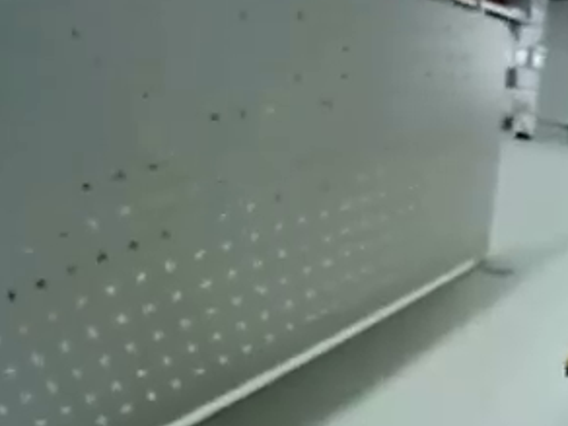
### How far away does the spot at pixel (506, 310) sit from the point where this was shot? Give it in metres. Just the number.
0.452

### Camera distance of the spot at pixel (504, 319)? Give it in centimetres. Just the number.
43.2

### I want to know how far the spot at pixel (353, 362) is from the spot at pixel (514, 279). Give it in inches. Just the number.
11.6

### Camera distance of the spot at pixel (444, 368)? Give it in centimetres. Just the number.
37.2

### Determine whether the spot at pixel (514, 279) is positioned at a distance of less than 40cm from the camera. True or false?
false

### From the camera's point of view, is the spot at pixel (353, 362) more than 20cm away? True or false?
true

